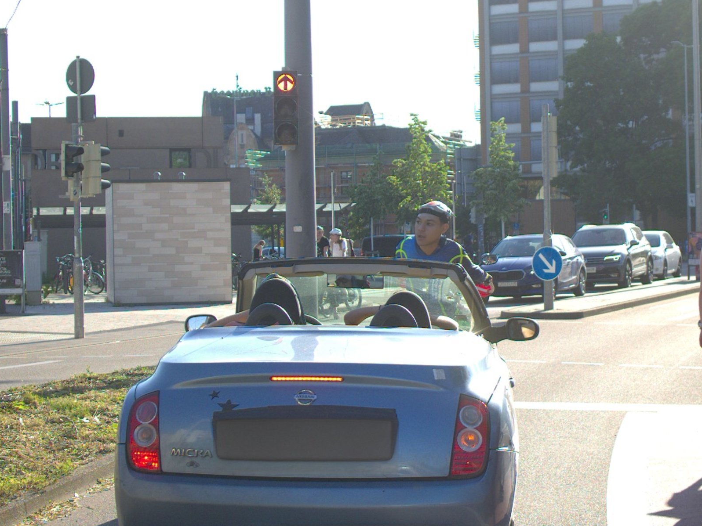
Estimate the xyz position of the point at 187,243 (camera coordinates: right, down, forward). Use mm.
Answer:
(-3755, -450, 34676)

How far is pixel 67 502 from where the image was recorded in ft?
27.2

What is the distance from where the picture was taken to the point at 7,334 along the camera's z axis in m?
25.3

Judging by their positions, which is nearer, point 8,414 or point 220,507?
point 220,507

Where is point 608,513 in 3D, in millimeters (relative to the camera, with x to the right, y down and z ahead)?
(1438, 1391, 8437)

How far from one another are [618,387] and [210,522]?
9833mm

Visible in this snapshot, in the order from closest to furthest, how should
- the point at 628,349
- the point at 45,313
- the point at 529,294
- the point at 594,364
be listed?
the point at 594,364, the point at 628,349, the point at 45,313, the point at 529,294

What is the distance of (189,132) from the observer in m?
72.4

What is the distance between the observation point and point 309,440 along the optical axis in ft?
19.1

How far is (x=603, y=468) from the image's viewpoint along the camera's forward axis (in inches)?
392

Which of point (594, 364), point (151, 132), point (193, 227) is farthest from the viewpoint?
point (151, 132)

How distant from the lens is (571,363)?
17730mm

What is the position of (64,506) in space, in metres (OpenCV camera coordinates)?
(-1.58, 1.34, 8.31)

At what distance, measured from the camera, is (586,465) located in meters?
10.1

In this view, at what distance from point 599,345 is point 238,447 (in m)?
15.4

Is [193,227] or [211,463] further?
[193,227]

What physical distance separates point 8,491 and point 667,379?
939cm

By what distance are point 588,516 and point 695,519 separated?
58 cm

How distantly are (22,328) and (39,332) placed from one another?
1.08 m

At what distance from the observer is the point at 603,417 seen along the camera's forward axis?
1276 cm

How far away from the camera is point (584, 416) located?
12811mm

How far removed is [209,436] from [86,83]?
19.7m

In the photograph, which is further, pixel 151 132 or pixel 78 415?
pixel 151 132
